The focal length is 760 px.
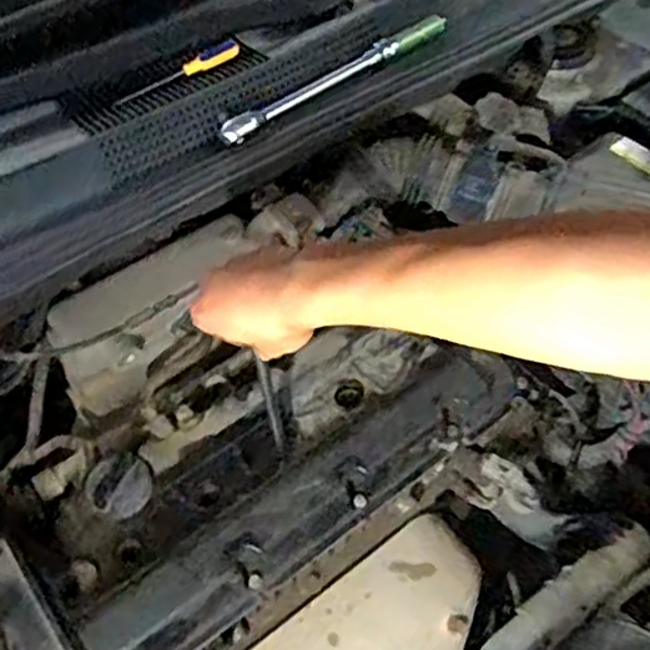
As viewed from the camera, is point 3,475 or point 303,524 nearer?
point 303,524

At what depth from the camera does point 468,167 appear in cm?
86.0

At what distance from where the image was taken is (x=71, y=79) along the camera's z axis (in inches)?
27.32

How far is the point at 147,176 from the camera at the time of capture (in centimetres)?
70.3

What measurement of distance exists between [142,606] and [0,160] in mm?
417

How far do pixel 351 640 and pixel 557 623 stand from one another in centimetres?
21.6

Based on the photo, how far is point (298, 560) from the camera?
72.1 centimetres

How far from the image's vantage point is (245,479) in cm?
75.9

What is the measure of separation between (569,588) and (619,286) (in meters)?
0.372

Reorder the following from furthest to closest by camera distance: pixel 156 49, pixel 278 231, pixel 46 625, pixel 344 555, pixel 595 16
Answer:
pixel 595 16 > pixel 278 231 > pixel 344 555 > pixel 156 49 > pixel 46 625

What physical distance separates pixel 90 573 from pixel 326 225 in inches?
18.14

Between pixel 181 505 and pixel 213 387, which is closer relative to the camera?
pixel 181 505

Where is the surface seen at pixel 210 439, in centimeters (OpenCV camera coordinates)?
(-11.4, 11.4, 75.5)

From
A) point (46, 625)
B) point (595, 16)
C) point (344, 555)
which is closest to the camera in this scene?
point (46, 625)

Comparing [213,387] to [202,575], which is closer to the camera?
[202,575]

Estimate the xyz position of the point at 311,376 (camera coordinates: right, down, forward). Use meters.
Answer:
(-0.015, 0.054, 0.811)

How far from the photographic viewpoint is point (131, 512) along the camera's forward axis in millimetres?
721

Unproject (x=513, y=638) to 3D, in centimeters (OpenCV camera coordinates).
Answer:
(15.3, 25.5, 63.5)

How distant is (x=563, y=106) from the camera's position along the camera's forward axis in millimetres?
1053

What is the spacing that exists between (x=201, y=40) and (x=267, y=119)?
0.349ft

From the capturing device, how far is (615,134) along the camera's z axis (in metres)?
0.950

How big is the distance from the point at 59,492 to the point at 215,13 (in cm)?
51.2

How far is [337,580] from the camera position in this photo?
0.782 metres
